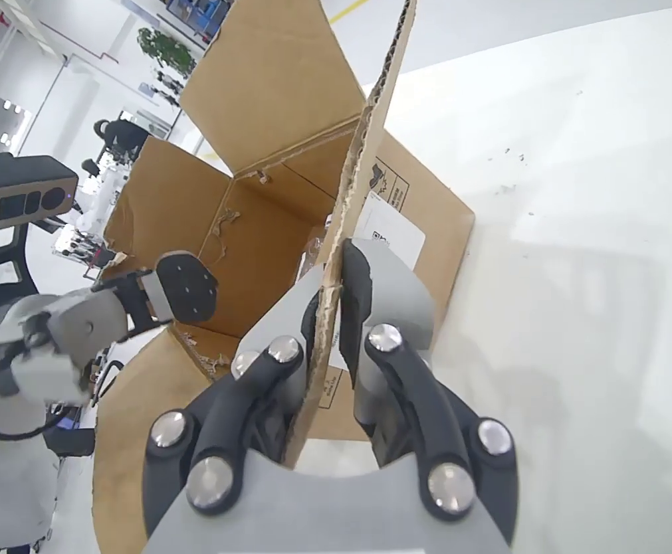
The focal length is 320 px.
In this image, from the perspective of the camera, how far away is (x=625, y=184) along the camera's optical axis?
0.222 meters

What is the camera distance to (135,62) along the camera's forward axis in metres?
6.341

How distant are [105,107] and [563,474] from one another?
8949 millimetres

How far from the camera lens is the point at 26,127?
6207mm

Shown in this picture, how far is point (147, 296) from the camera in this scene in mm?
244

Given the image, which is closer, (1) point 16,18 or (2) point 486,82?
(2) point 486,82

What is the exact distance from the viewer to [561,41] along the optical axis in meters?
0.296

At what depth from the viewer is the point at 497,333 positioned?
26.2 centimetres

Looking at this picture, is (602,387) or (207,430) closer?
(207,430)

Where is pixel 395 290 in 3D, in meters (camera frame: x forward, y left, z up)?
(0.095, -0.017, -0.004)

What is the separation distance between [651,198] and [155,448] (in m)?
0.310

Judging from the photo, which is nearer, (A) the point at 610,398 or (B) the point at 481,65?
(A) the point at 610,398

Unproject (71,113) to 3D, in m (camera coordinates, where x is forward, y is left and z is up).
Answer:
(6.224, 5.517, 3.395)

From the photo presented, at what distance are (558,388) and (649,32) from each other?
1.019ft

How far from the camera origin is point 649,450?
172 mm

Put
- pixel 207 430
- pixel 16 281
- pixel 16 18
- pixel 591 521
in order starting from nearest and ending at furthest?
pixel 207 430 < pixel 591 521 < pixel 16 281 < pixel 16 18

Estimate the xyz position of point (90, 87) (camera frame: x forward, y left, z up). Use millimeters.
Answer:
(6275, 5187, 3977)

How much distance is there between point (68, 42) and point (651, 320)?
31.230 ft

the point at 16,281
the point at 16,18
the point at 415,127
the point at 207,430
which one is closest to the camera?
the point at 207,430

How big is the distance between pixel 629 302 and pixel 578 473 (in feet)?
0.383

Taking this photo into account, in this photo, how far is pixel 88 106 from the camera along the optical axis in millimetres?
6342

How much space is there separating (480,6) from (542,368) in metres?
1.791

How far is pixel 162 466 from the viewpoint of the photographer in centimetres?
6.2
